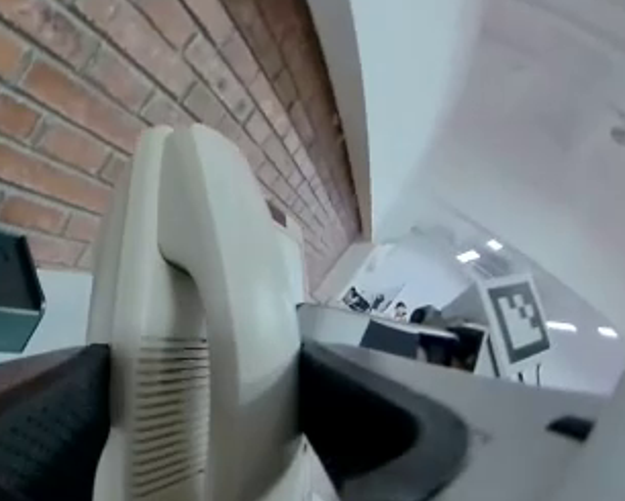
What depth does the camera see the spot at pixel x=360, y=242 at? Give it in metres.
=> 3.024 m
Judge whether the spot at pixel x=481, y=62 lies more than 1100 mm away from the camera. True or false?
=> true
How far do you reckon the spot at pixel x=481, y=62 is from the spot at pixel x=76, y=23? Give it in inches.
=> 119.8 in
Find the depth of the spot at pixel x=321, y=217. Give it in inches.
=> 64.0 in
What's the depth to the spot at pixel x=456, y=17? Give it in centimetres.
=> 117.2 cm
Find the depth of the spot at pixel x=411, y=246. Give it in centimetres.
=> 656.7 cm
